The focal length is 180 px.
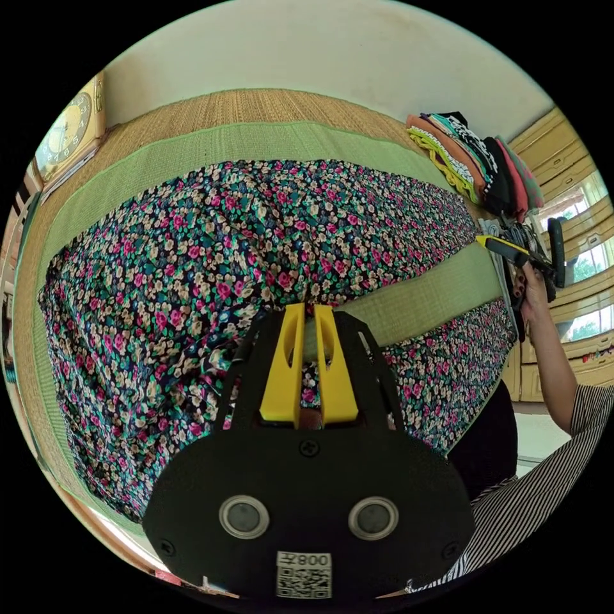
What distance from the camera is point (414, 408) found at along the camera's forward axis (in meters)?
0.220

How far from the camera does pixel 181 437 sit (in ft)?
0.463

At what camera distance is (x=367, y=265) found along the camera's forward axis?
236mm

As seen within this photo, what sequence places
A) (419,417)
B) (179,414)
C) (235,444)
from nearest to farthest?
(235,444) < (179,414) < (419,417)

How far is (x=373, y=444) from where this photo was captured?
0.154ft

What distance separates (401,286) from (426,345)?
101mm

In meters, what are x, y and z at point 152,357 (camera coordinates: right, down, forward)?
(-0.156, 0.044, 0.135)

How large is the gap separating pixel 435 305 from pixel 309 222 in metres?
0.249

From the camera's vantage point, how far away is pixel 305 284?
0.673 ft

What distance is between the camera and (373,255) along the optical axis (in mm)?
241

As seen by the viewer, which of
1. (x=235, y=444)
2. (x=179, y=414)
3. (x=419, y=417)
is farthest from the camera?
(x=419, y=417)

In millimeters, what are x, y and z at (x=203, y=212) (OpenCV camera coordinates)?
(-141, -133, 192)

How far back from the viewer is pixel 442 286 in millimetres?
284

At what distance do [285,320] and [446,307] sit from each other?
31.8 cm

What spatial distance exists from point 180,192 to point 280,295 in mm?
215

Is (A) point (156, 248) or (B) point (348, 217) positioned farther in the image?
(B) point (348, 217)

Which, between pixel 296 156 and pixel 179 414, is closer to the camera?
pixel 179 414

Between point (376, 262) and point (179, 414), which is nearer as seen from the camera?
point (179, 414)

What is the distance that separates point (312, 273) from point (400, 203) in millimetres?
257

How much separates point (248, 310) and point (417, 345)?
0.233 meters

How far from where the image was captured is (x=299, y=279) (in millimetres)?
206

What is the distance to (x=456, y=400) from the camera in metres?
0.249

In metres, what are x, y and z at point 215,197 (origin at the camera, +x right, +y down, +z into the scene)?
(-0.127, -0.157, 0.195)
